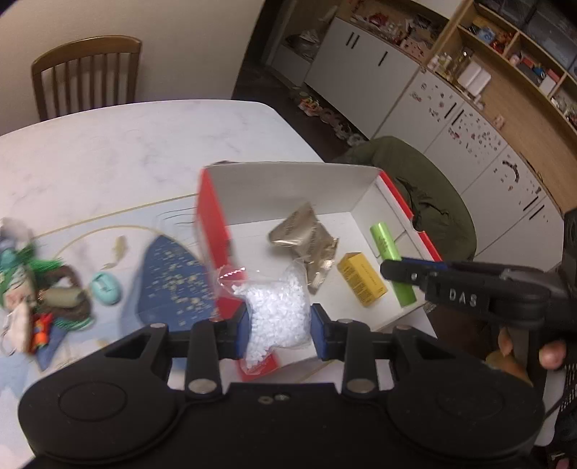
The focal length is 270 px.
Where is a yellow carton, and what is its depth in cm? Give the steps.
Pixel: (365, 282)
Edges: (345, 254), (376, 299)
Apparent span = √((376 − 345)² + (299 − 254)²) = 55 px
Real span ≈ 7.4 cm
Distance from the camera = focal length × real span ÷ apparent span = 270 × 7.4 ÷ 55 = 36.3 cm
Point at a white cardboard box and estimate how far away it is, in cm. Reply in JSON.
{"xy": [243, 199], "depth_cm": 32.2}
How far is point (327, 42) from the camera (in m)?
1.887
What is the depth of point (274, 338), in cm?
13.6
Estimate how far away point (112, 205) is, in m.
0.307
